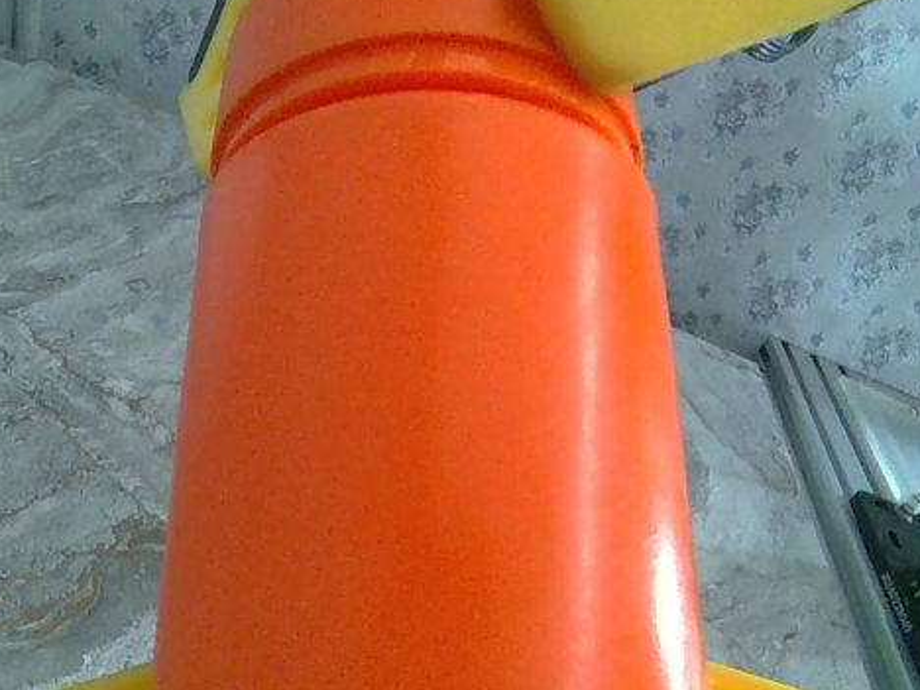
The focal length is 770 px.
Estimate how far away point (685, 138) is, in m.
0.625
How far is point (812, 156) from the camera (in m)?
0.617
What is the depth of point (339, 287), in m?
0.063
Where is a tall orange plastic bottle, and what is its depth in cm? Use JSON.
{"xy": [433, 667], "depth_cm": 5.4}
